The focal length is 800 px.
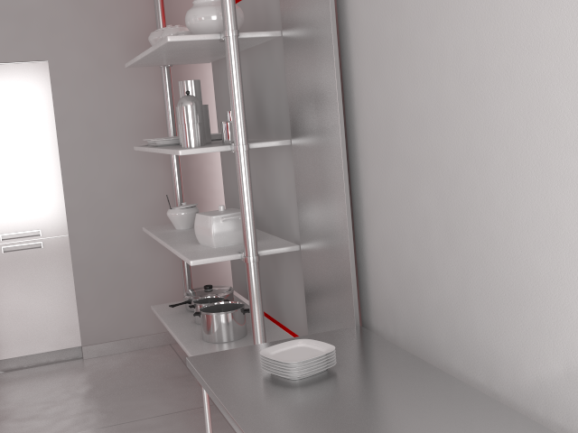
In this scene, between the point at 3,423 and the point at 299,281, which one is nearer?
the point at 299,281

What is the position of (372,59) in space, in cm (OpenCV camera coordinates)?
(31, -58, 293)

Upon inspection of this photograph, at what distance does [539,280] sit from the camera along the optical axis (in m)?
2.12

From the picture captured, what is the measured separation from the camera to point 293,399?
248 centimetres

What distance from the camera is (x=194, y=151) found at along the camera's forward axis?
3651 millimetres

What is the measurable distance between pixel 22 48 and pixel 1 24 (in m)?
0.19

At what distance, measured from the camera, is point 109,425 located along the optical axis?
14.1 ft

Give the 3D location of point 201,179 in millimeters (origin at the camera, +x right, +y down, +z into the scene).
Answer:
(-619, -261, 5715)

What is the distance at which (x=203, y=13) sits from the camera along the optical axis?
12.3 feet

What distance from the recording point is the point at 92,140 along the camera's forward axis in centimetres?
545

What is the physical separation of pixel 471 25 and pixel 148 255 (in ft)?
12.4

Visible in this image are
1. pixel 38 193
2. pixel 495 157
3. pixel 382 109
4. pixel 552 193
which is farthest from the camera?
pixel 38 193

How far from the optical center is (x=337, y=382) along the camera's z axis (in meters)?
2.59

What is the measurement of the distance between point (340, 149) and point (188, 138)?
38.4 inches

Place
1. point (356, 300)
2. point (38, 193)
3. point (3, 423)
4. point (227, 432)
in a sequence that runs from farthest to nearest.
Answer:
1. point (38, 193)
2. point (3, 423)
3. point (227, 432)
4. point (356, 300)

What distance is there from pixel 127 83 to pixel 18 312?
1.70 m

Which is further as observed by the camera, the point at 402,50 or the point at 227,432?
the point at 227,432

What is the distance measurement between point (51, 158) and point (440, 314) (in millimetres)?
3485

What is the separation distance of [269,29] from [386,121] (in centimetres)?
137

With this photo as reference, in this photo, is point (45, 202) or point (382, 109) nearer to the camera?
point (382, 109)

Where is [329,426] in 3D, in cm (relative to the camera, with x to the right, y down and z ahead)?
(11, 58, 224)

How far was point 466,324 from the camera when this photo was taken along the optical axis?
2523 millimetres

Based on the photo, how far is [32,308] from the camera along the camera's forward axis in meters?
5.43
